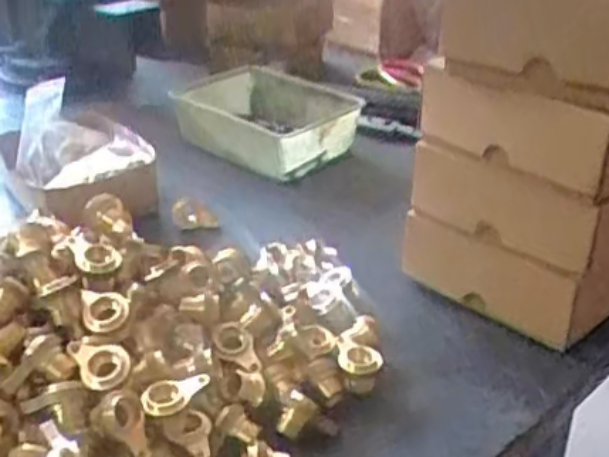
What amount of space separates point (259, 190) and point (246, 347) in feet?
1.168

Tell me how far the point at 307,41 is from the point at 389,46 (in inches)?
45.03

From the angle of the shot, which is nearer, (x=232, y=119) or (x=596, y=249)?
(x=596, y=249)

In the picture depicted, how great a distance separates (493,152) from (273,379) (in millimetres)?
243

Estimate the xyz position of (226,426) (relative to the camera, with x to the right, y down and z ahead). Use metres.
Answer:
(-0.052, 0.131, 0.564)

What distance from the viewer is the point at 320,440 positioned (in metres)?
0.577

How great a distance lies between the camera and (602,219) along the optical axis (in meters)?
0.640

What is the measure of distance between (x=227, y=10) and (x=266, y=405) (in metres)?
0.900

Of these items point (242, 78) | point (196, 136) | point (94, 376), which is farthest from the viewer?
point (242, 78)

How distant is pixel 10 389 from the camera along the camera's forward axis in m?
0.523

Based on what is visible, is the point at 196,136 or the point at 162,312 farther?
the point at 196,136

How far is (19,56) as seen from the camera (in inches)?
49.32

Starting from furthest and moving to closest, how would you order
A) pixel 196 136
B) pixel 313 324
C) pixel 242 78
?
pixel 242 78, pixel 196 136, pixel 313 324

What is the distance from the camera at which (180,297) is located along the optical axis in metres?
0.629

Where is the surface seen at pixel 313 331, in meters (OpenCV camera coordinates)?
(0.006, 0.079, 0.657)

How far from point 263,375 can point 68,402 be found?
0.146 metres

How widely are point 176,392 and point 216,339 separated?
7.9 centimetres

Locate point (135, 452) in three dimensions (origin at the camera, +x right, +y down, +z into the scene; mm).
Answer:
(-105, 139, 527)

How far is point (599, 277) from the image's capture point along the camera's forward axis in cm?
67.0

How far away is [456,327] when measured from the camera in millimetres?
702

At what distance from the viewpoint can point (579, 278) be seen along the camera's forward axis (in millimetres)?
659

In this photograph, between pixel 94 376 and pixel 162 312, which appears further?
pixel 162 312

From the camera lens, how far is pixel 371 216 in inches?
36.64
